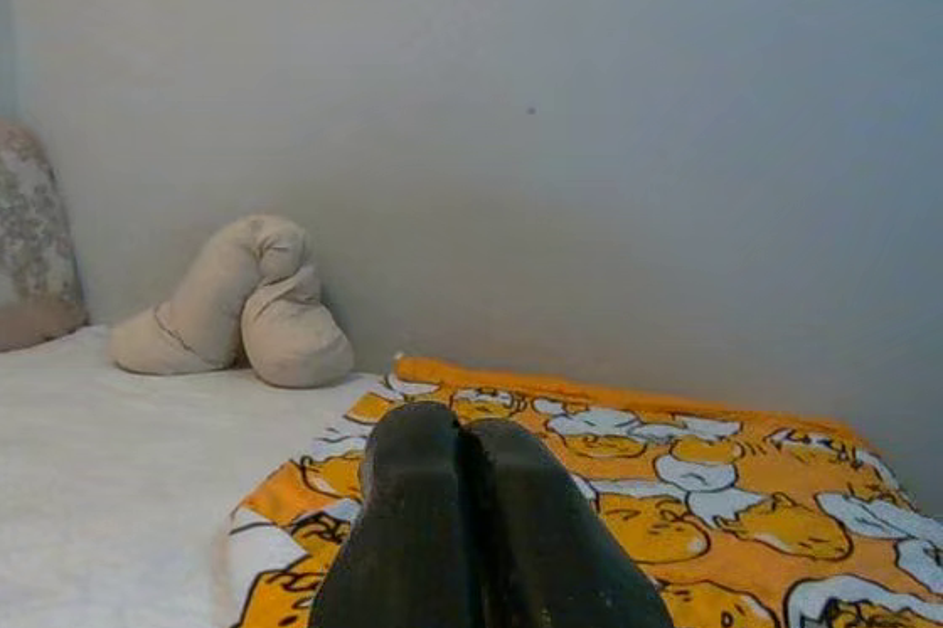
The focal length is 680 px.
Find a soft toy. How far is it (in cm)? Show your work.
Location: (248, 295)
Edges: (230, 366), (244, 220)
Size in pixels = √((244 − 230)² + (366 − 220)²) = 147 px
Real size ≈ 27.5 cm
Depth = focal length × real size / size in pixels = 680 × 27.5 / 147 = 127.2 cm
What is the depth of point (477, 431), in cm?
9.4
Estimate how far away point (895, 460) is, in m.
1.075
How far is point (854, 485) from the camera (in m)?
0.864
